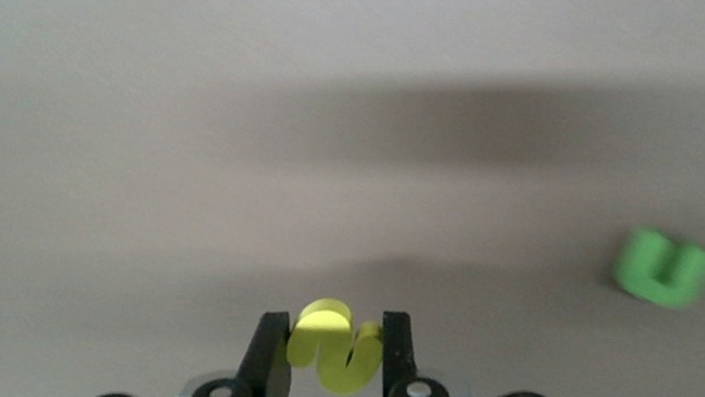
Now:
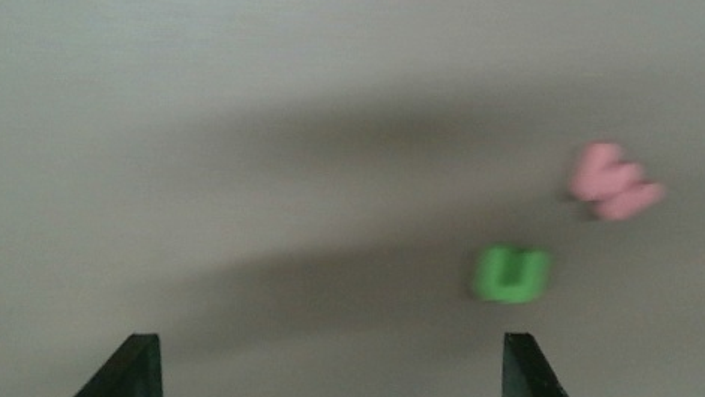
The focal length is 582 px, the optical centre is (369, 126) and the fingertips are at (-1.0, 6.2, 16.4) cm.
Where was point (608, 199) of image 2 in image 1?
out of view
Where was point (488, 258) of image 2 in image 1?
[641, 242]
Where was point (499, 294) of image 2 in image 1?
[642, 289]
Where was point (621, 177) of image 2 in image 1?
out of view
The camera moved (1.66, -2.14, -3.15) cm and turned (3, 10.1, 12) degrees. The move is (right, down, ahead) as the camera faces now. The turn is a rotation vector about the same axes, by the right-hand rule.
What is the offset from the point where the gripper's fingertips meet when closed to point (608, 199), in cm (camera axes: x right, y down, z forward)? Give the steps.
Same point in image 1: out of view, so can't triangulate
Depth ≈ 24.8 cm
Right of the camera = (x − centre x) × depth / focal length = (608 − 369) × 24.8 / 582 = 10.2 cm
Down from the camera = (y − centre y) × depth / focal length = (199 − 126) × 24.8 / 582 = 3.1 cm
From the fingertips = (right, down, depth) − fingertips = (10.2, 3.1, 24.8) − (-1.0, 6.2, 16.4) = (11.2, -3.1, 8.4) cm
Is that point where the fingertips would close? no
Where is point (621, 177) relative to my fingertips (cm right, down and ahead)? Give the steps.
Same point in image 1: out of view, so can't triangulate
Depth ≈ 24.7 cm
Right of the camera = (x − centre x) × depth / focal length = (621 − 369) × 24.7 / 582 = 10.7 cm
Down from the camera = (y − centre y) × depth / focal length = (177 − 126) × 24.7 / 582 = 2.2 cm
From the fingertips = (right, down, depth) − fingertips = (10.7, 2.2, 24.7) − (-1.0, 6.2, 16.4) = (11.7, -4.0, 8.3) cm
Is that point where the fingertips would close? no
